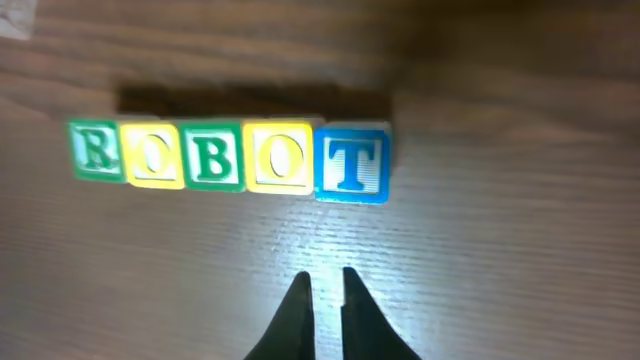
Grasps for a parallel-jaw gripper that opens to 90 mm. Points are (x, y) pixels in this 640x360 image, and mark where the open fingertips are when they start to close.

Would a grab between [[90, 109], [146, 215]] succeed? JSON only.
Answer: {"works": false, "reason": "off_balance"}

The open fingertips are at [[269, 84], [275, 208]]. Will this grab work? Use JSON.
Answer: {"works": true}

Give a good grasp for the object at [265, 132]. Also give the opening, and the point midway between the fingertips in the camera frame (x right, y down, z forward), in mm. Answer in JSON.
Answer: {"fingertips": [[232, 93], [238, 198]], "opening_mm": 53, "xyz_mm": [-41, -15, 162]}

